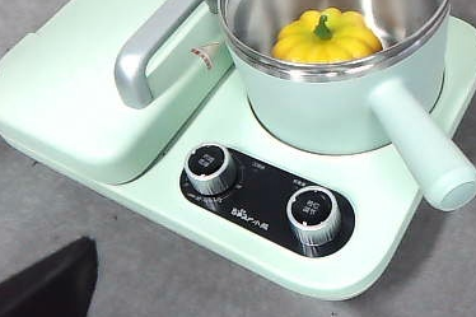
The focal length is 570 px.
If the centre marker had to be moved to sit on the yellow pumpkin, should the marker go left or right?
Right
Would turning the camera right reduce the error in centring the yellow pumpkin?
Yes
